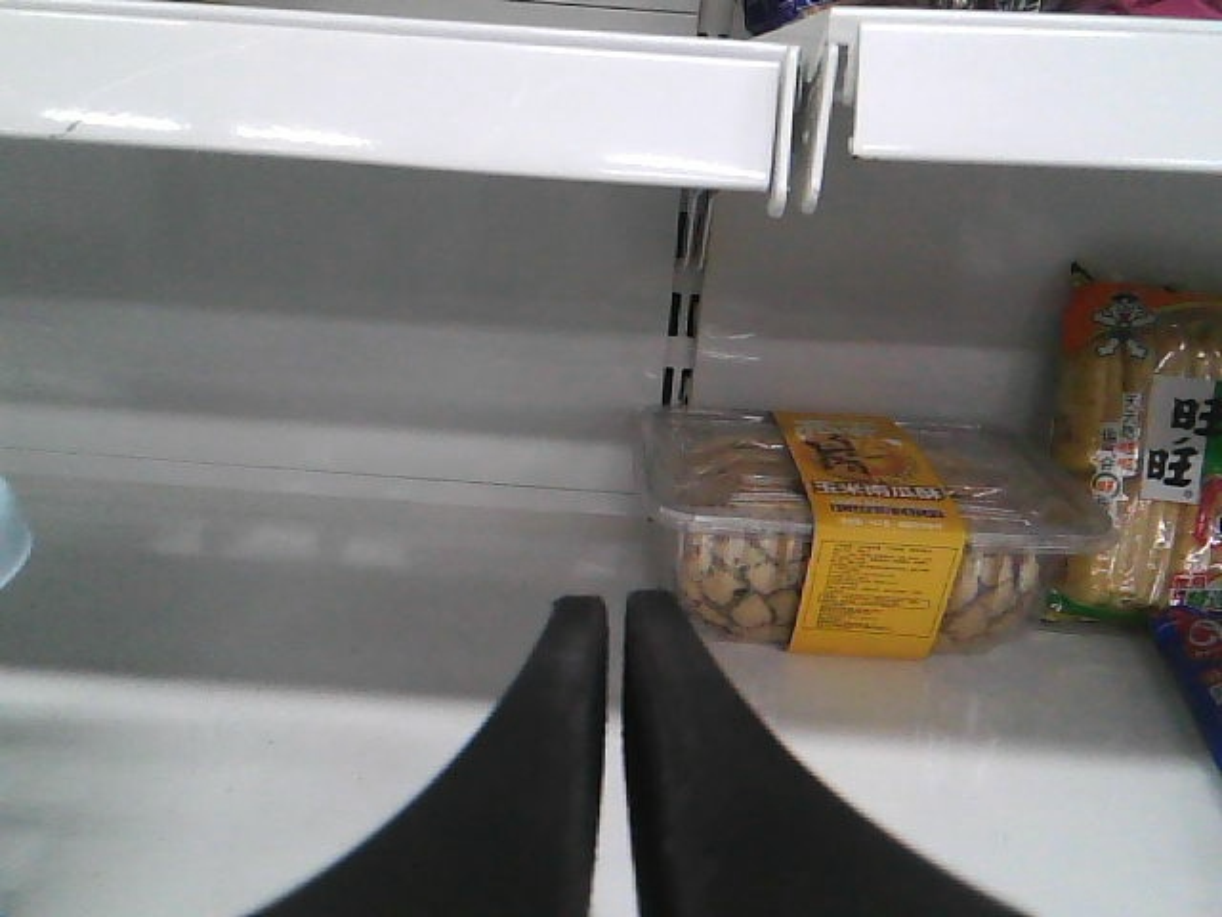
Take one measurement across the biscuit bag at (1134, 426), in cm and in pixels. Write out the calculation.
Real size ≈ 19.0 cm
Opposite edges: (1134, 285), (1134, 619)
Size in pixels = 619 - 285 = 334 px
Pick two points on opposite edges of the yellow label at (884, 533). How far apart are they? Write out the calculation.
Real size ≈ 7.2 cm
Opposite edges: (814, 538), (965, 528)
Size in pixels = √((965 - 814)² + (538 - 528)²) = 151 px
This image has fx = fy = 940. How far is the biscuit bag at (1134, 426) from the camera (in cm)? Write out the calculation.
Depth = focal length · real size / size in pixels = 940 · 19.0 / 334 = 53.5 cm
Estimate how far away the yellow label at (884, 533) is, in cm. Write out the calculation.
Depth = focal length · real size / size in pixels = 940 · 7.2 / 151 = 44.8 cm
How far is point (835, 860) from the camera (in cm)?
6.4
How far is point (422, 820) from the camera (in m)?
0.069
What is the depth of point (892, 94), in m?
0.191
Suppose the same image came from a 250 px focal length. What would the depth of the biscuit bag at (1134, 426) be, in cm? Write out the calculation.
Depth = focal length · real size / size in pixels = 250 · 19.0 / 334 = 14.2 cm
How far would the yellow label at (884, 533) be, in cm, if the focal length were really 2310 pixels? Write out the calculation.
Depth = focal length · real size / size in pixels = 2310 · 7.2 / 151 = 110.1 cm
